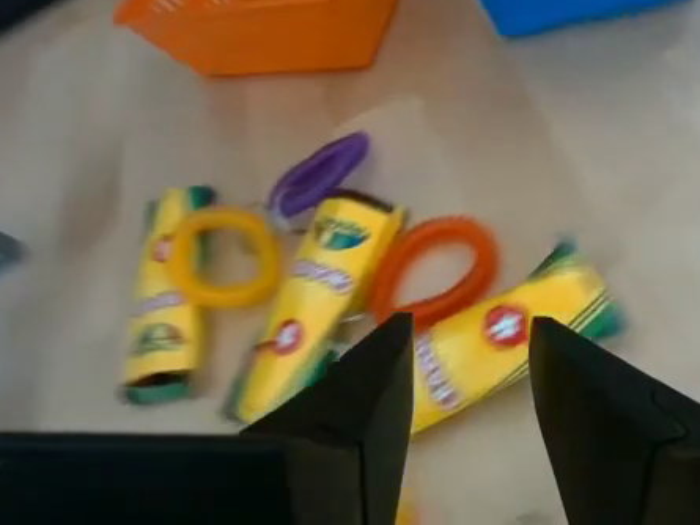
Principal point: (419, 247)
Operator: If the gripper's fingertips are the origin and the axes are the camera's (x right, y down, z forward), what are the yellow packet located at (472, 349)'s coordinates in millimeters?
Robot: 7, 15, 57
